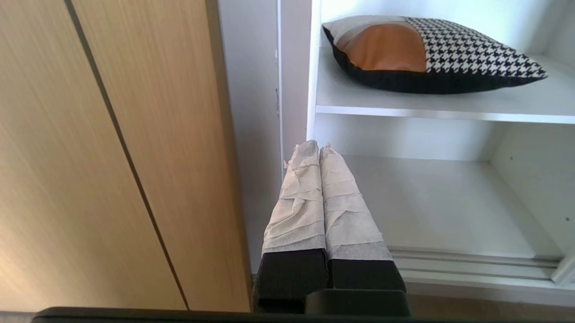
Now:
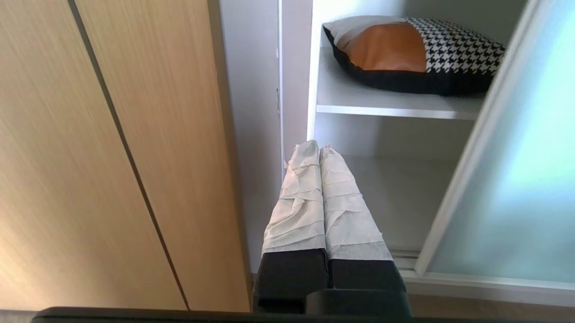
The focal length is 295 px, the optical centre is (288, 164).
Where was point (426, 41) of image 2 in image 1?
[425, 41]
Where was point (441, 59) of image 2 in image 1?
[441, 59]
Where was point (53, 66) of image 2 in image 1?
[51, 67]
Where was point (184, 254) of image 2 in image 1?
[184, 255]
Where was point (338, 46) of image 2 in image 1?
[338, 46]
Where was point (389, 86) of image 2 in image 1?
[389, 86]
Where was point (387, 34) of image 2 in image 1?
[386, 34]
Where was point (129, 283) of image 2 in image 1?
[129, 284]
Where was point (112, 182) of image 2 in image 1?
[111, 184]
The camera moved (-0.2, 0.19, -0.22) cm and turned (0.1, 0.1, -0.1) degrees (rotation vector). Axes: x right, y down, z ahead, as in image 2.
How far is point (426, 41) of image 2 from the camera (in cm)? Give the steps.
Same point in image 1: (425, 41)
Lens distortion: small
With the camera's turn undone = (425, 41) rotated by (-0.1, -0.1, 0.1) degrees = (424, 42)
Parallax in x = 424 - 426 = -2 px, too small to triangulate
Depth by eye ≈ 65.6 cm
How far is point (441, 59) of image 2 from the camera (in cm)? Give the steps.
Same point in image 1: (441, 59)
Lens distortion: small
With the camera's turn undone = (441, 59) rotated by (-0.1, -0.1, 0.1) degrees = (440, 60)
Parallax in x = 440 - 441 = -1 px, too small to triangulate
Depth by eye ≈ 63.1 cm
